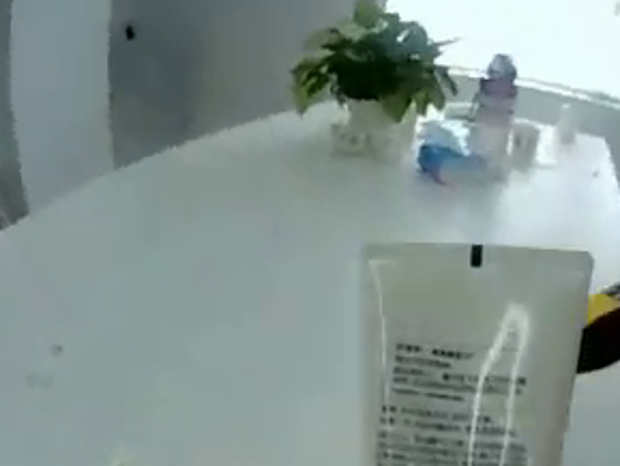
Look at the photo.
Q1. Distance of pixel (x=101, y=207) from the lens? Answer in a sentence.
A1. It's roughly 34.2 in from the lens.

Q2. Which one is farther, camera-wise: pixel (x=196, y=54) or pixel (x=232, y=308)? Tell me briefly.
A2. Pixel (x=196, y=54), by depth.

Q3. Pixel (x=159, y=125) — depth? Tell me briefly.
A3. Roughly 123.7 in.

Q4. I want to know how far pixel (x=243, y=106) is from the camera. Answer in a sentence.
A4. I'd say 111.9 in.

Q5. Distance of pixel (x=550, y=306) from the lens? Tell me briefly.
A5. Roughly 3.6 in.

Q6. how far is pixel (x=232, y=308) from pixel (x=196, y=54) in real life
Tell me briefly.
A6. About 108.9 in, straight-line.

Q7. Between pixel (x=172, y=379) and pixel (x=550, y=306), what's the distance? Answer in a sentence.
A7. My estimate is 14.7 in.

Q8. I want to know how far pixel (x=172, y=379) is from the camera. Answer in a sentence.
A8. I'd estimate 15.6 in.

